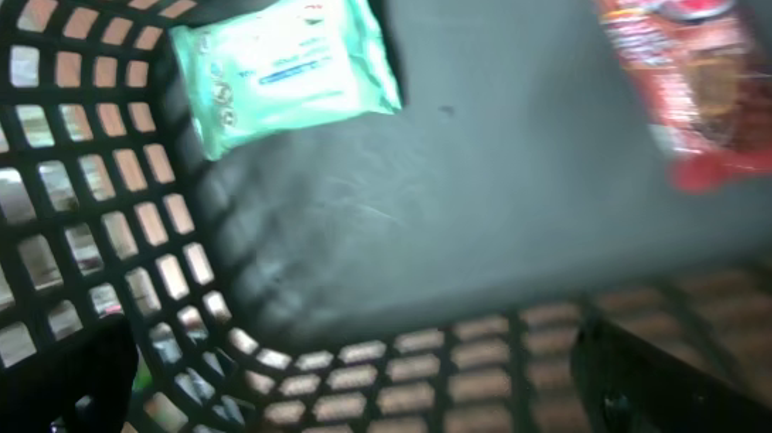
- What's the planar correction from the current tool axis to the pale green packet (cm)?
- Left: 3.7 centimeters / up: 1.2 centimeters.
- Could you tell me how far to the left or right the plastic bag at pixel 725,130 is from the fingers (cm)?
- Right: 17.4 centimeters.
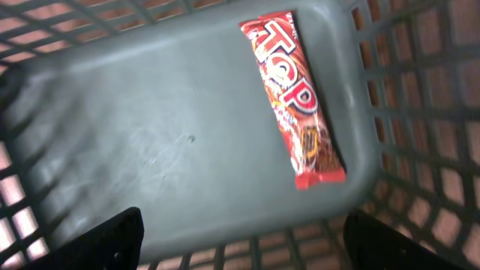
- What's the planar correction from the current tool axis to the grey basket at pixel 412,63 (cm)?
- Right: 12.9 centimeters / up: 4.1 centimeters.
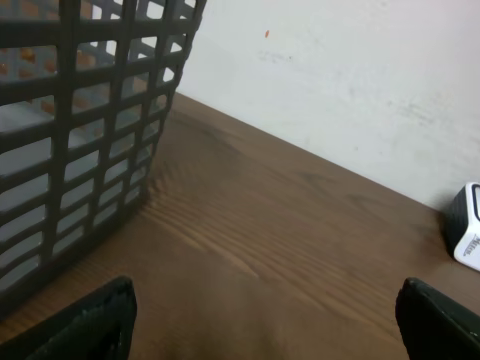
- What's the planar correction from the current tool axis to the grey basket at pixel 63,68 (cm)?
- Left: 8.6 centimeters / up: 5.5 centimeters.
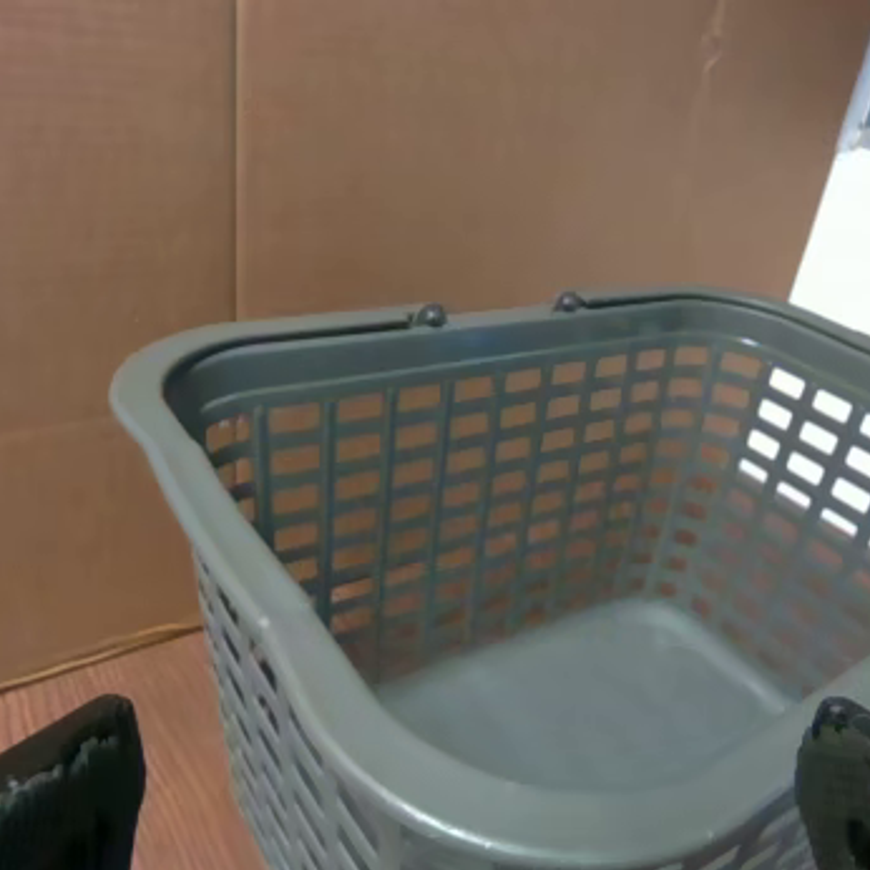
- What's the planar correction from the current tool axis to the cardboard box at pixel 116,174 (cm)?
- Left: 18.1 centimeters / up: 1.7 centimeters.
